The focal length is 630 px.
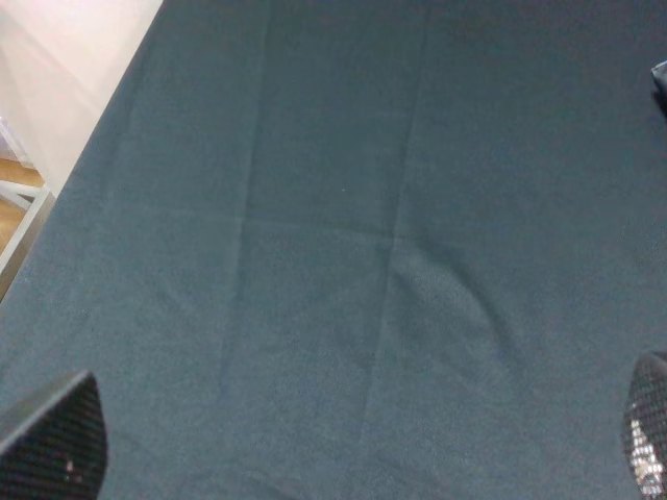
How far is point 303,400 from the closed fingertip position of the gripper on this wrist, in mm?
228

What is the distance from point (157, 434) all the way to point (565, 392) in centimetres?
22.2

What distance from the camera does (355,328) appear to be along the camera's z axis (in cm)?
36.8

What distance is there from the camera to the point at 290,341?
0.363 metres

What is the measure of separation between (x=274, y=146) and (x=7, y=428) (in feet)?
1.150

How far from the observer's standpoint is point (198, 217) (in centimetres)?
40.6

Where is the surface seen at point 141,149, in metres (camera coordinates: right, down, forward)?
(-0.135, -0.071, 0.433)

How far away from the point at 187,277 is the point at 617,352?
256 millimetres

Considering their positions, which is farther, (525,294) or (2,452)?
(525,294)

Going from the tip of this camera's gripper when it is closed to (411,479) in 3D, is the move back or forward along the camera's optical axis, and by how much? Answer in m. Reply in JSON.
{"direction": "forward", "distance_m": 0.201}

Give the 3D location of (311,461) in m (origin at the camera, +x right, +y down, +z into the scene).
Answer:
(-0.015, 0.108, 0.328)

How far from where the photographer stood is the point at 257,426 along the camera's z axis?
337mm

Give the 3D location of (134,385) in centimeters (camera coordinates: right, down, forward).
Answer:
(-11.1, 7.2, 34.6)

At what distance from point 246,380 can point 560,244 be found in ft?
0.701

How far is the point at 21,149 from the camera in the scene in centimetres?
95.6

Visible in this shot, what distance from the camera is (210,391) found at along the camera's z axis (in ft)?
1.134

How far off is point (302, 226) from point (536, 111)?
0.198 metres

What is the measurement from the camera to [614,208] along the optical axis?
16.57 inches

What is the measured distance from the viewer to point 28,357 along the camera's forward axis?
35.3 centimetres

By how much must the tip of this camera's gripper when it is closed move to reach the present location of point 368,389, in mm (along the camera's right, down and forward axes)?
(13, 45, 226)

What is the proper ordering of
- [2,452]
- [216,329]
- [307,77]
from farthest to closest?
[307,77] > [216,329] > [2,452]

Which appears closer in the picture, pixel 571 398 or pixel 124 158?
pixel 571 398

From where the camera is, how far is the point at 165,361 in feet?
1.161

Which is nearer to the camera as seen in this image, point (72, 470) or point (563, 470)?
point (72, 470)

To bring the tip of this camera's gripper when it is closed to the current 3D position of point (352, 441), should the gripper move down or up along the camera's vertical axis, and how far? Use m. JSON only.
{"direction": "down", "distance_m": 0.069}

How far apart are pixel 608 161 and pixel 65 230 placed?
1.192 ft

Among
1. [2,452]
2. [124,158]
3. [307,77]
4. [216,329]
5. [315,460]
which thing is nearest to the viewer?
[2,452]
